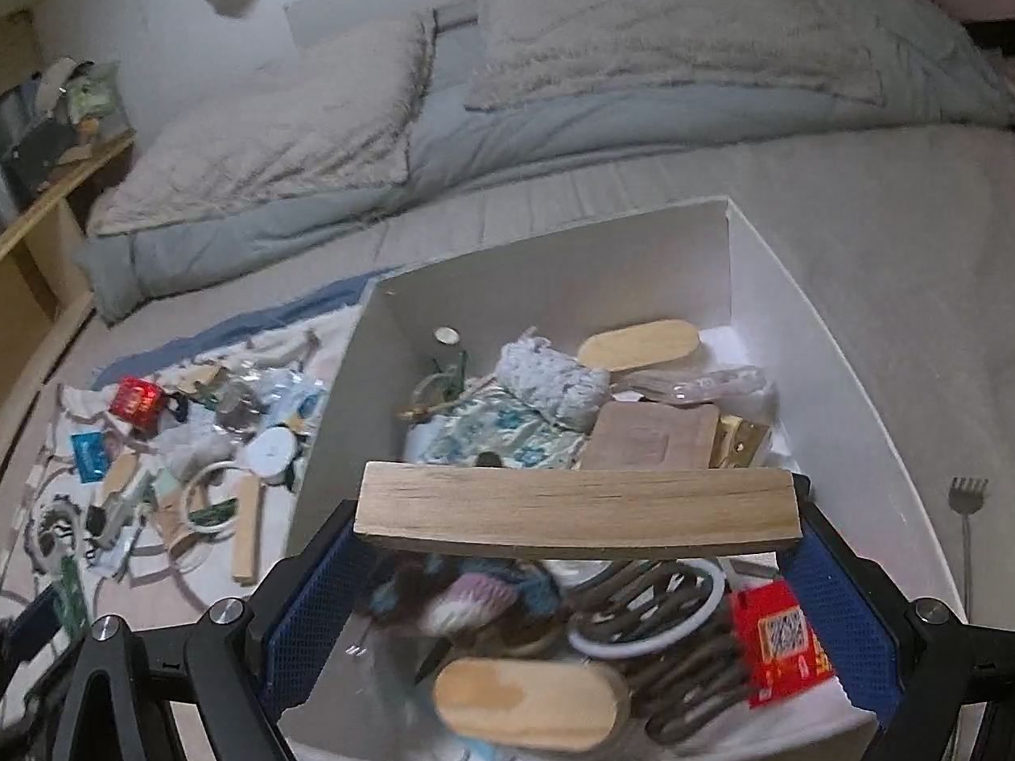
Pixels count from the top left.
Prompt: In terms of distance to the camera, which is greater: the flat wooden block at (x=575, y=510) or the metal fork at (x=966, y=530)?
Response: My answer is the metal fork.

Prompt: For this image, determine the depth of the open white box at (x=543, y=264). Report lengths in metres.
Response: The camera is 0.34 m from the open white box at (x=543, y=264).

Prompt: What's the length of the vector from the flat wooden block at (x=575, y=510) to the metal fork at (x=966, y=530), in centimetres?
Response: That's roughly 30 cm.

